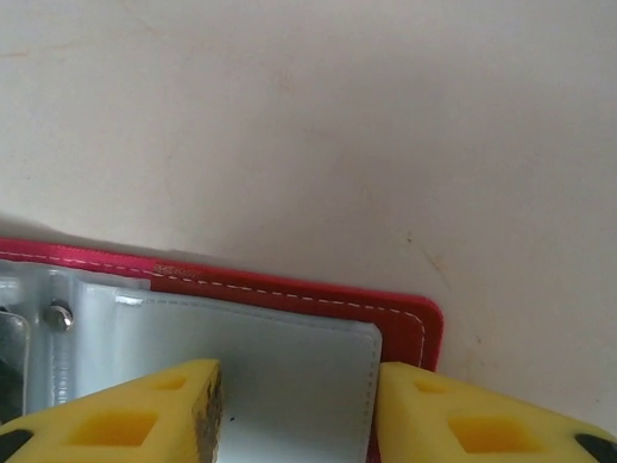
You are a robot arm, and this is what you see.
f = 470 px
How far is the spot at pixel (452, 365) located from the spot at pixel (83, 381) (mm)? Estimated: 78 mm.
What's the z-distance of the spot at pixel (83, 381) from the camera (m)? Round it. 0.10 m from the camera.
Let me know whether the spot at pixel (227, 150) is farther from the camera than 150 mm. No
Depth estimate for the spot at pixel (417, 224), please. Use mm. Around 90 mm.
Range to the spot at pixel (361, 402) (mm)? 94 mm, roughly.
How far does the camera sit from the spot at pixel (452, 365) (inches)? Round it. It's roughly 4 in from the lens.
